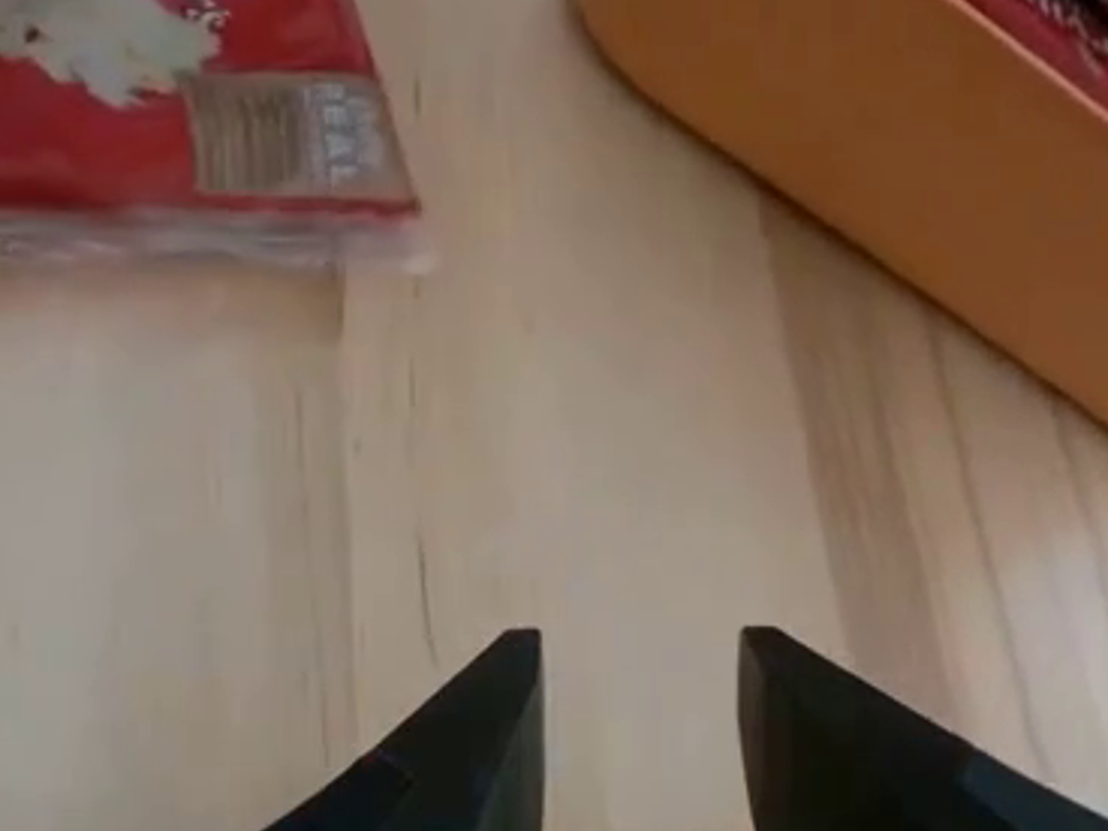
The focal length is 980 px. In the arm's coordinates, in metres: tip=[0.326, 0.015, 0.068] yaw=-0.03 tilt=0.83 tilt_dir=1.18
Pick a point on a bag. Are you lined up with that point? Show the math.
Bag: pixel (88, 85)
Spot straight below the gripper: (465, 756)
Error right in the picture ≈ -0.084 m
Error up in the picture ≈ 0.121 m
Picture right, in the arm's axes = (cos(yaw), sin(yaw)) = (cos(-0.03), sin(-0.03)) = (1.000, -0.030)
Picture up, in the arm's axes = (-sin(yaw), cos(yaw)) = (0.030, 1.000)
Move = error right · picture right + error up · picture up = -0.084 · (1.000, -0.030) + 0.121 · (0.030, 1.000) = (-0.080, 0.124) m
Goal = tip + move = (0.326, 0.015) + (-0.080, 0.124) = (0.246, 0.139) m
Distance to move = √((-0.080)² + 0.124²) = 0.148 m
Lined up (within 0.02 m)? 0.148 ≥ 0.02, so no
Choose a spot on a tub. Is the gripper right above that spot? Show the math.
Tub: pixel (1019, 251)
Spot straight below the gripper: (465, 756)
Error right in the picture ≈ 0.119 m
Error up in the picture ≈ 0.118 m
Picture right, in the arm's axes = (cos(yaw), sin(yaw)) = (cos(-0.03), sin(-0.03)) = (1.000, -0.030)
Picture up, in the arm's axes = (-sin(yaw), cos(yaw)) = (0.030, 1.000)
Move = error right · picture right + error up · picture up = 0.119 · (1.000, -0.030) + 0.118 · (0.030, 1.000) = (0.123, 0.114) m
Goal = tip + move = (0.326, 0.015) + (0.123, 0.114) = (0.449, 0.129) m
Distance to move = √(0.123² + 0.114²) = 0.168 m
Lined up (within 0.02 m)? 0.168 ≥ 0.02, so no
